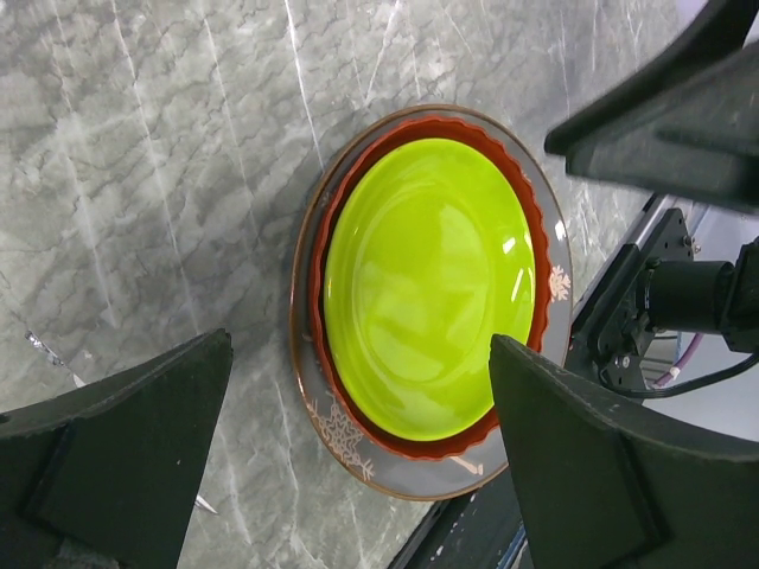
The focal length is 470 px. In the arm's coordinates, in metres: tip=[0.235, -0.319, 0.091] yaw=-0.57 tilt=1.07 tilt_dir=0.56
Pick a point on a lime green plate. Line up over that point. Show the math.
Lime green plate: at (431, 272)
Where the gripper would land: (262, 329)
Error right in the picture ≈ 0.085 m
Error up in the picture ≈ 0.029 m
Picture right, in the arm's axes = (cos(yaw), sin(yaw)) = (cos(-0.57), sin(-0.57)) = (0.842, -0.540)
Picture up, in the arm's axes = (-sin(yaw), cos(yaw)) = (0.540, 0.842)
Move = error right × picture right + error up × picture up = 0.085 × (0.842, -0.540) + 0.029 × (0.540, 0.842) = (0.087, -0.021) m
New position = tip + move = (0.235, -0.319) + (0.087, -0.021) = (0.322, -0.340) m
Distance to move = √(0.087² + (-0.021)²) = 0.089 m
Already lined up (within 0.02 m)? 0.089 ≥ 0.02, so no
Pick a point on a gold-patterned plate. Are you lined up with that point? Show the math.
Gold-patterned plate: at (399, 477)
Where the gripper would land: (262, 329)
Error right in the picture ≈ 0.065 m
Error up in the picture ≈ -0.075 m
Picture right, in the arm's axes = (cos(yaw), sin(yaw)) = (cos(-0.57), sin(-0.57)) = (0.842, -0.540)
Picture up, in the arm's axes = (-sin(yaw), cos(yaw)) = (0.540, 0.842)
Move = error right × picture right + error up × picture up = 0.065 × (0.842, -0.540) + (-0.075) × (0.540, 0.842) = (0.014, -0.098) m
New position = tip + move = (0.235, -0.319) + (0.014, -0.098) = (0.249, -0.417) m
Distance to move = √(0.014² + (-0.098)²) = 0.099 m
Lined up (within 0.02 m)? 0.099 ≥ 0.02, so no
